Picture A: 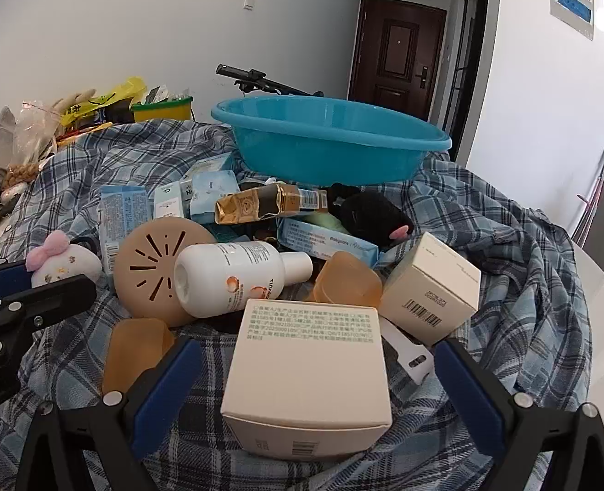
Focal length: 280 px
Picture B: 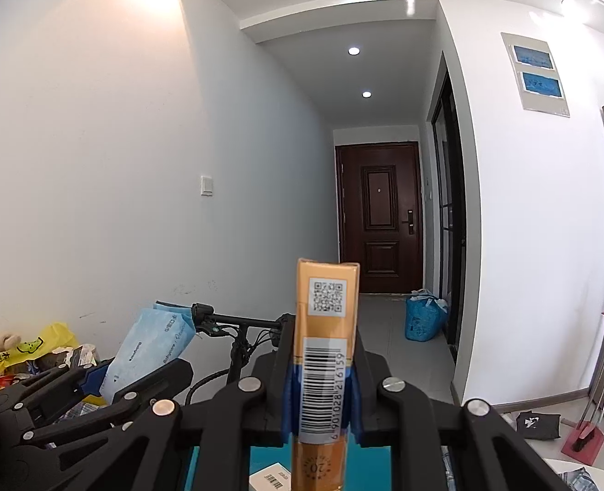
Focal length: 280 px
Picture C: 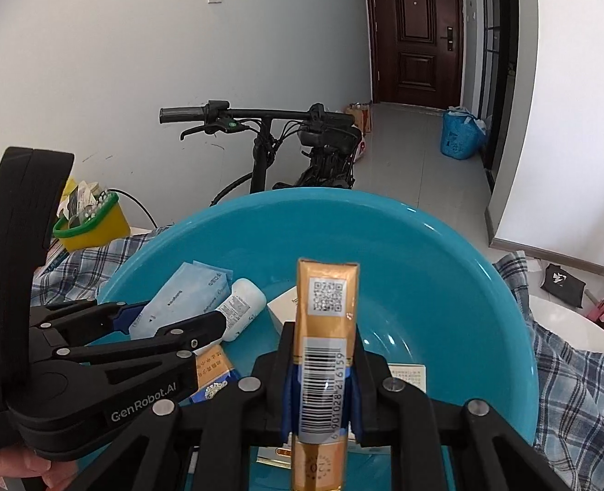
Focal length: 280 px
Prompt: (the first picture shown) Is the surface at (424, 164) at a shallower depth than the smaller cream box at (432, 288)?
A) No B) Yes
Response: A

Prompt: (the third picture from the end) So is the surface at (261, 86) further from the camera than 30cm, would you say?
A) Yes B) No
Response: A

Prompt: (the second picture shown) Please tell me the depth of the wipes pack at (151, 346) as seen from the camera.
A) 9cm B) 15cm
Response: B

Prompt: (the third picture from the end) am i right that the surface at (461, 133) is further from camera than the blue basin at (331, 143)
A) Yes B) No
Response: A

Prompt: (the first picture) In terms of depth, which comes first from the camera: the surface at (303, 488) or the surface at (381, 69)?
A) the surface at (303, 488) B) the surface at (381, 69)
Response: A

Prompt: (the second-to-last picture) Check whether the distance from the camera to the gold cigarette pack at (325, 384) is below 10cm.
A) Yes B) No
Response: A

